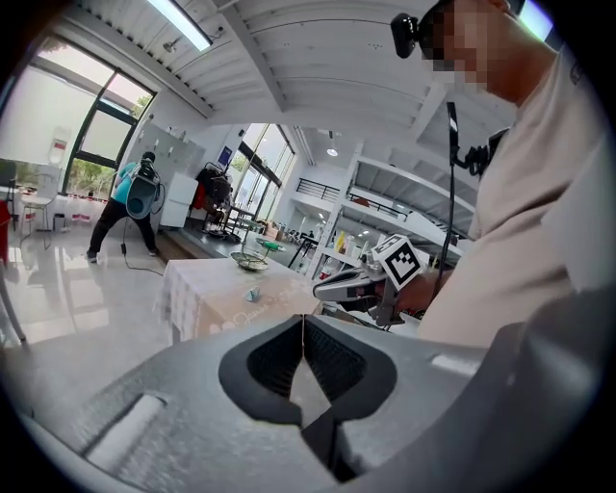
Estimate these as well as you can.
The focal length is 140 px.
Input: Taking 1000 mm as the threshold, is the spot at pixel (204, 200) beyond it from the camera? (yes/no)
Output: yes
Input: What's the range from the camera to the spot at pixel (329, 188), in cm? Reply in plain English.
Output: The spot at pixel (329, 188) is at a depth of 685.9 cm.
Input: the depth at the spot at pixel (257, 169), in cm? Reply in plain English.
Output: In this image, the depth of the spot at pixel (257, 169) is roughly 497.8 cm.
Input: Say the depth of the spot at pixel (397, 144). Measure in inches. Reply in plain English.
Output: From where the picture was taken, the spot at pixel (397, 144) is about 58.8 in away.
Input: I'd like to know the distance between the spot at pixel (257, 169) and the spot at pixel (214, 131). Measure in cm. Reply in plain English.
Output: Measured point to point, the spot at pixel (257, 169) and the spot at pixel (214, 131) are 245.4 cm apart.
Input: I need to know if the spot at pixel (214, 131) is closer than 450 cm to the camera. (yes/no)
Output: yes
